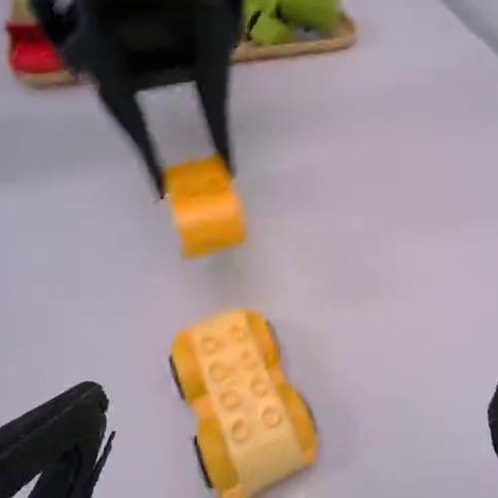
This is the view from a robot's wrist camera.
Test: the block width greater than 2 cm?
yes
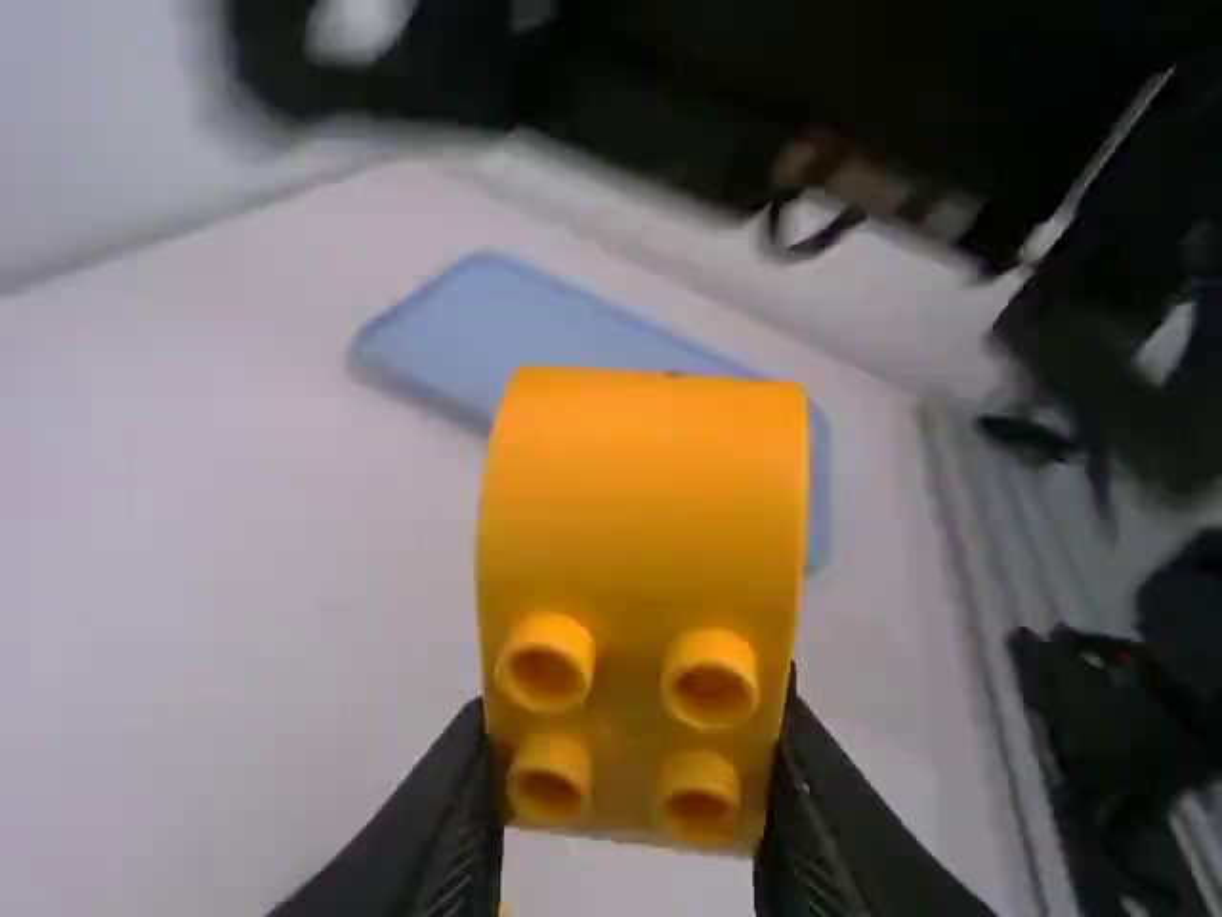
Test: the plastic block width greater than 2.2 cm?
yes
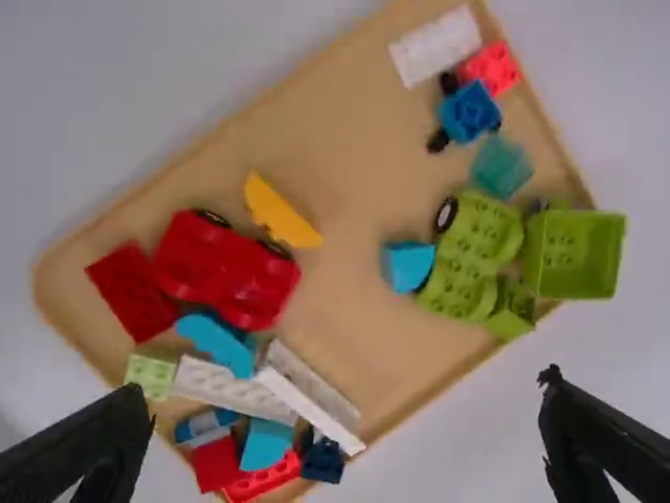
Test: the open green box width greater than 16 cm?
no
